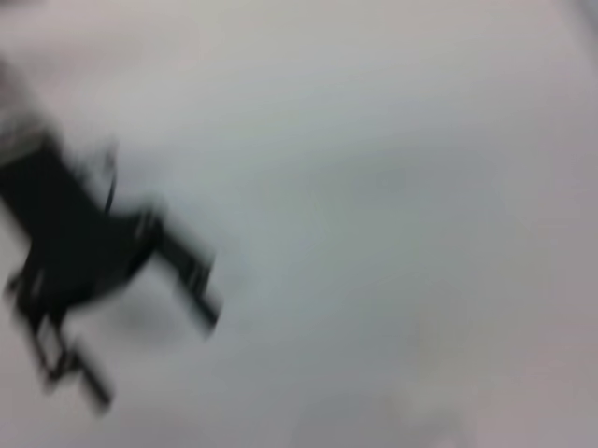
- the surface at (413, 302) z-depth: 0.408 m.
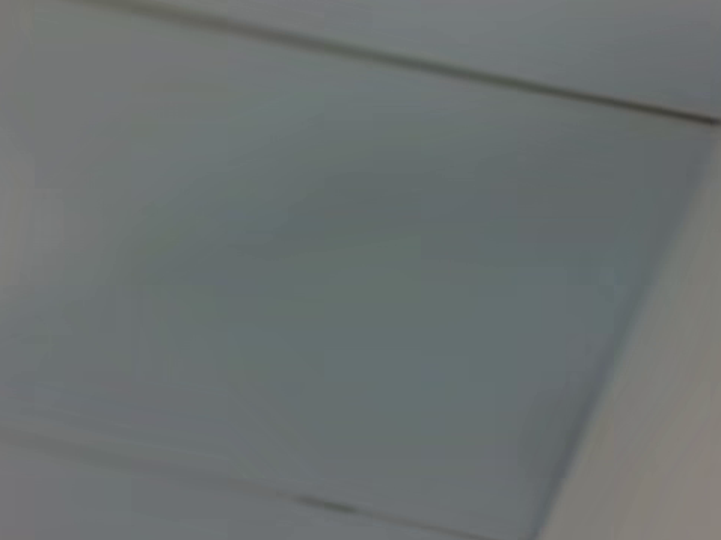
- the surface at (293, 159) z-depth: 0.625 m.
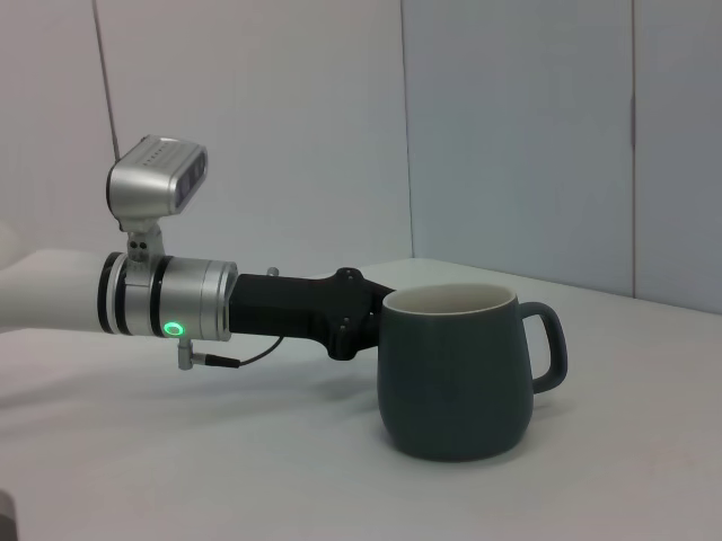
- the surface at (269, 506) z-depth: 0.359 m.
